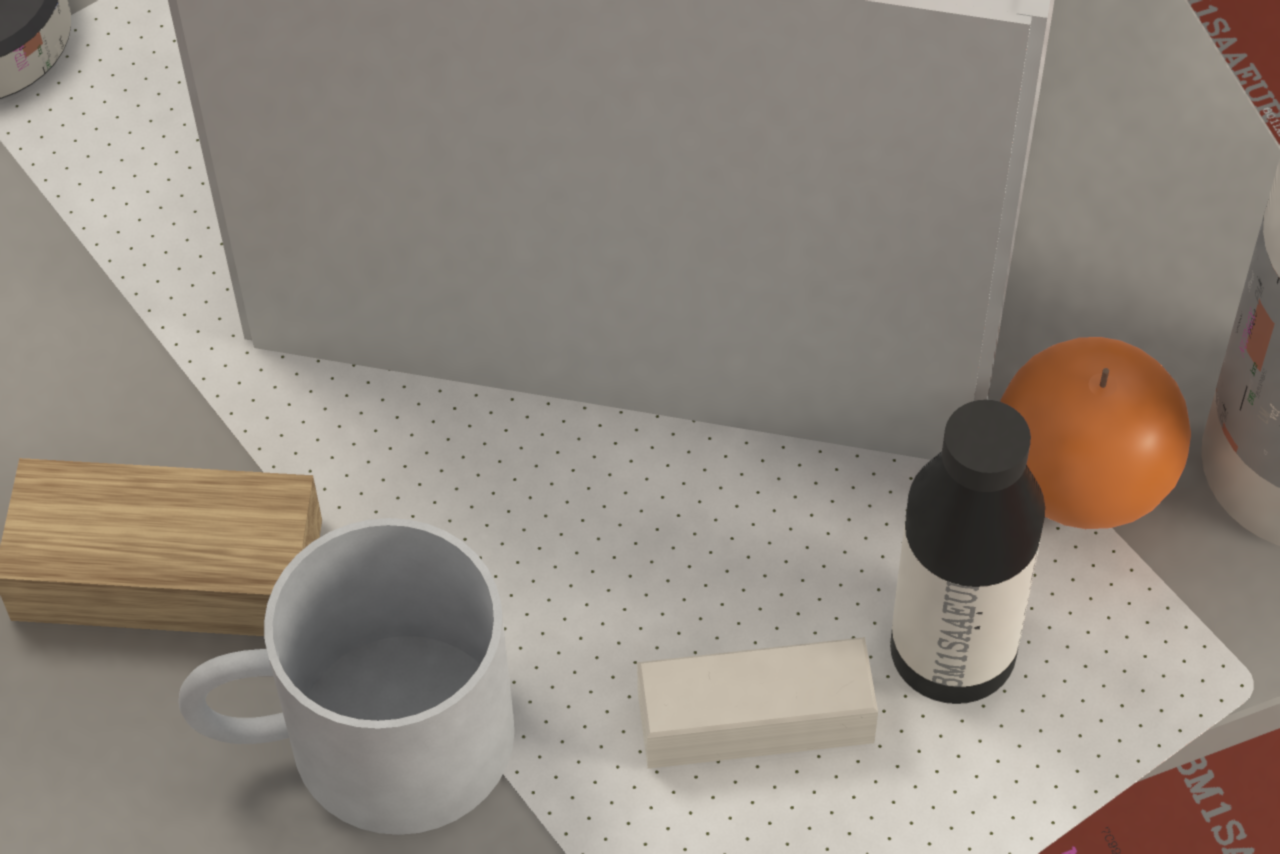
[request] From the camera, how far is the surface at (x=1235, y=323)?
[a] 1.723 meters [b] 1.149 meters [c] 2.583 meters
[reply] [b]
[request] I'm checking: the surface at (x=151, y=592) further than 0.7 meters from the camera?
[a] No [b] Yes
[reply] [b]
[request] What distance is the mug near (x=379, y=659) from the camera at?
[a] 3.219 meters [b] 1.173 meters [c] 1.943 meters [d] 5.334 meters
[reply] [b]
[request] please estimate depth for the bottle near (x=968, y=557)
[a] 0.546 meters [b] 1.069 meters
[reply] [b]
